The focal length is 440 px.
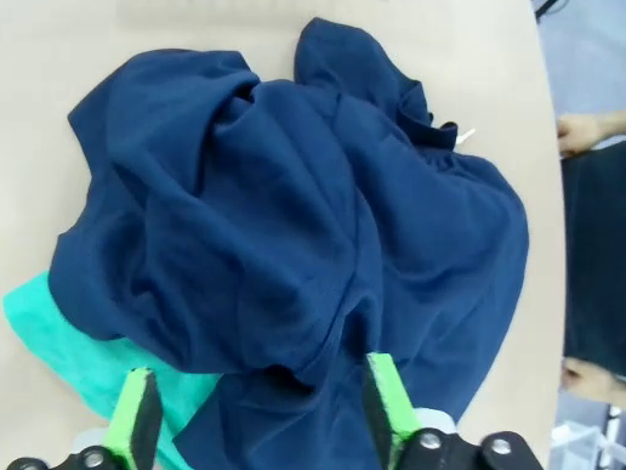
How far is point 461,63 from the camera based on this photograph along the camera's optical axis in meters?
0.390

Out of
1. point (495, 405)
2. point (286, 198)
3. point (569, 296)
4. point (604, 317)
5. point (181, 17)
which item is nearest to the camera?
point (286, 198)

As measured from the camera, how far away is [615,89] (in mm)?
1529

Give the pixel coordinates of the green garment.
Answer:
[79,343]

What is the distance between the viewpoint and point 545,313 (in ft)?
1.294

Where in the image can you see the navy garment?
(284, 233)

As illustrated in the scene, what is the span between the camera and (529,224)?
395 millimetres

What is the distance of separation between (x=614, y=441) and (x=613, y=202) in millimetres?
1626

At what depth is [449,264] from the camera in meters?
0.262

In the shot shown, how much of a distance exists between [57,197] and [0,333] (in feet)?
0.416

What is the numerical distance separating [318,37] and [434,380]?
27.8 cm

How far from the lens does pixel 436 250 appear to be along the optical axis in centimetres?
25.9

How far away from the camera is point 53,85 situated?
0.319 metres

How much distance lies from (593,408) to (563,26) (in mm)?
1573

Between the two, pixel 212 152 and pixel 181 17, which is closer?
pixel 212 152

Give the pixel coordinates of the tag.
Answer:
[465,139]

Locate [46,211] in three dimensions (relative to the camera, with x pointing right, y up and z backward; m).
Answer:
(-0.215, 0.022, -0.313)

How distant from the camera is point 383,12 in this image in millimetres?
378

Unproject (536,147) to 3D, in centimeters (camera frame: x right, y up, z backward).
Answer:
(22.6, 9.0, -40.2)

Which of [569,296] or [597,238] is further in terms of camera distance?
[569,296]
